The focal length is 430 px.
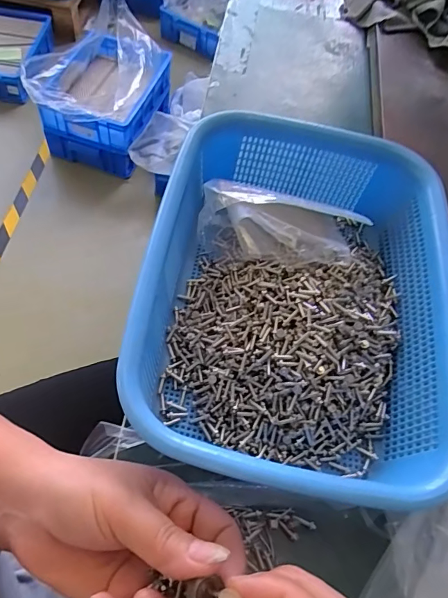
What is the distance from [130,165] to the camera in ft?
4.584

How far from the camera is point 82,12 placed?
5.833ft

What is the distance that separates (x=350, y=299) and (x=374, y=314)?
0.024 metres

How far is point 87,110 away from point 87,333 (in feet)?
2.174

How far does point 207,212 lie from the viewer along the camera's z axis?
0.345 meters

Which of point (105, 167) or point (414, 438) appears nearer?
point (414, 438)

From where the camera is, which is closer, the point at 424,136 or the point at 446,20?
the point at 424,136

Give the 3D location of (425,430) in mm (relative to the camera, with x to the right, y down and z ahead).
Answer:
(124, 83, 277)

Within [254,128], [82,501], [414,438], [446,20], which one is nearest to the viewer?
[82,501]

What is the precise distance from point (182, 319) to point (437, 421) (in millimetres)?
181

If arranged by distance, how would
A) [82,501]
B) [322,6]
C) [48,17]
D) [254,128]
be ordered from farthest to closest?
[48,17] → [322,6] → [254,128] → [82,501]

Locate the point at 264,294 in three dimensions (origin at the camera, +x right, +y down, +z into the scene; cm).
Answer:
(2.8, -0.2, 32.1)

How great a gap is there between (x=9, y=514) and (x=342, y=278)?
0.274 m

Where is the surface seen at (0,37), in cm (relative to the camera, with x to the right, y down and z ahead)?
(-82.9, -95.9, 155.1)

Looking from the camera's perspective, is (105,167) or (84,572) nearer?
(84,572)

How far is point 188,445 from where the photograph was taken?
0.222 m

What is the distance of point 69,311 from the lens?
1282mm

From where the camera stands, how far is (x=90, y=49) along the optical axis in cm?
137.4

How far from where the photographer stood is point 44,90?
125.0 cm

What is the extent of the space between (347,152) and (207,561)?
1.080 feet

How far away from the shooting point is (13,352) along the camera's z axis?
1.262m

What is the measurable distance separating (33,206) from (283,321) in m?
1.262

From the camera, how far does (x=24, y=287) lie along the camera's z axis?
1.199 meters
